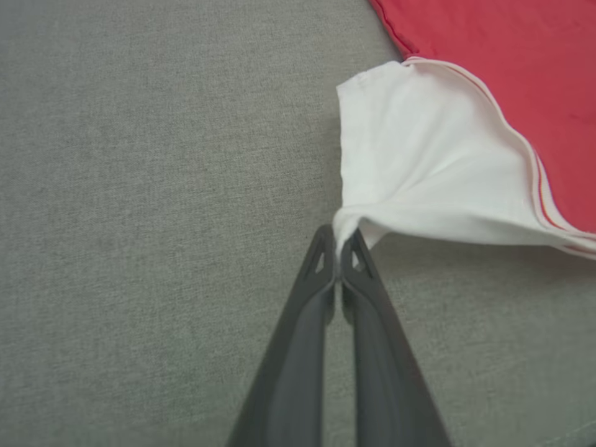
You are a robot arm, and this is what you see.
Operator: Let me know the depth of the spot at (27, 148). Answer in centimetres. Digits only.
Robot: 18.6
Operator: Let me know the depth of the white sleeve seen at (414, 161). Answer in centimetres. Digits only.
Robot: 14.4
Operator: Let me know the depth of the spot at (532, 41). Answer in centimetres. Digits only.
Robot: 20.9
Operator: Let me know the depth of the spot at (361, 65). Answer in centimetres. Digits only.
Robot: 20.1
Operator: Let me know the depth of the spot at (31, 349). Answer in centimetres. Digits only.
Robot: 14.6
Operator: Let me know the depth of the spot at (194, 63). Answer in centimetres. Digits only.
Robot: 20.6
